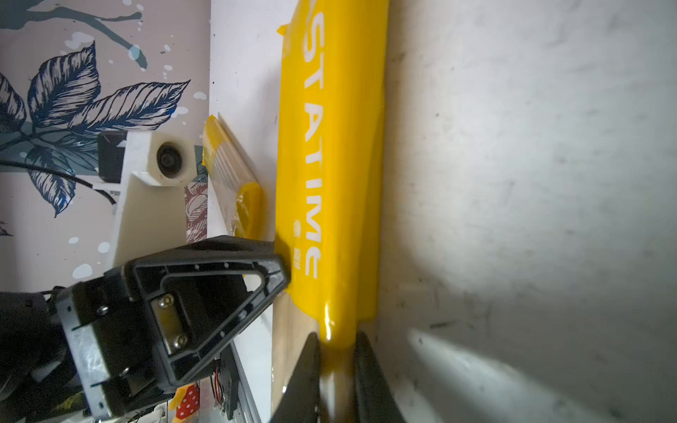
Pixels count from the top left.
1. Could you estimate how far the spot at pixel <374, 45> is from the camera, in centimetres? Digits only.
8.4
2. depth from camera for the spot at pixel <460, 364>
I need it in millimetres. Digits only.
77
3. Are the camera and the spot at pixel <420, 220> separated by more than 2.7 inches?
Yes
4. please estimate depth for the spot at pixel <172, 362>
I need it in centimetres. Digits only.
12.1
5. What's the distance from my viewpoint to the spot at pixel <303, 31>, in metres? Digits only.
0.103
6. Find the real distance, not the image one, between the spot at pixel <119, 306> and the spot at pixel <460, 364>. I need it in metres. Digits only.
0.162
